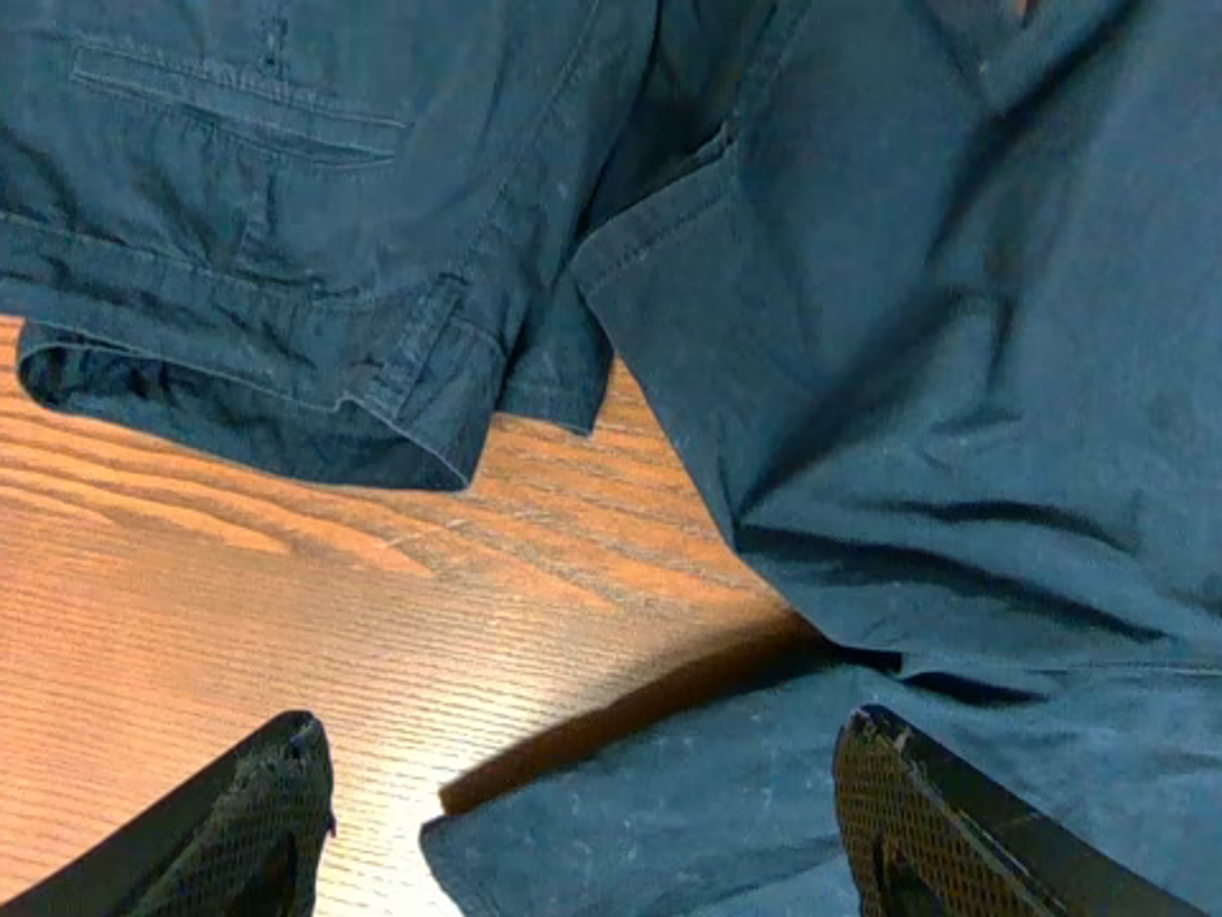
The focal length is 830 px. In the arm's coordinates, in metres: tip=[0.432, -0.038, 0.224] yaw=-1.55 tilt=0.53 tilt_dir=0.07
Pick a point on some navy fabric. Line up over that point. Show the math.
Navy fabric: at (989, 301)
Where the gripper would land: (597, 588)
Gap right in the image ≈ 0.141 m
Gap up in the image ≈ 0.107 m
Image right, in the arm's axes = (cos(yaw), sin(yaw)) = (cos(-1.55), sin(-1.55)) = (0.021, -1.000)
Image up, in the arm's axes = (-sin(yaw), cos(yaw)) = (1.000, 0.021)
Move = gap right × image right + gap up × image up = 0.141 × (0.021, -1.000) + 0.107 × (1.000, 0.021) = (0.110, -0.139) m
Target = tip + move = (0.432, -0.038) + (0.110, -0.139) = (0.542, -0.177) m
Length of the move = √(0.110² + (-0.139)²) = 0.177 m
Lined up already (within 0.02 m)? 0.177 ≥ 0.02, so no
